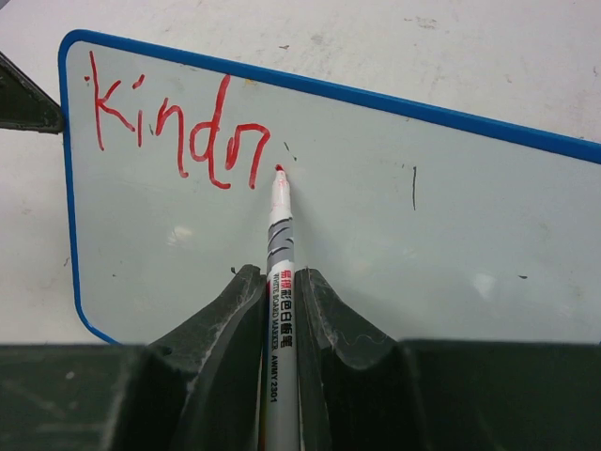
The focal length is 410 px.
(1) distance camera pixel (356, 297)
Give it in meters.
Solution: 0.197 meters.
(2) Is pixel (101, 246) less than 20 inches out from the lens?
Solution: Yes.
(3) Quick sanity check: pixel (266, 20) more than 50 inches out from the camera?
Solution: No.
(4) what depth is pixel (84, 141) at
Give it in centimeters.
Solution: 24.5 centimeters.
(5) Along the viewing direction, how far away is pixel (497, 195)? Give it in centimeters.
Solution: 15.7 centimeters.
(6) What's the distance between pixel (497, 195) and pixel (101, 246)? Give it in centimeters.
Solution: 23.6 centimeters.
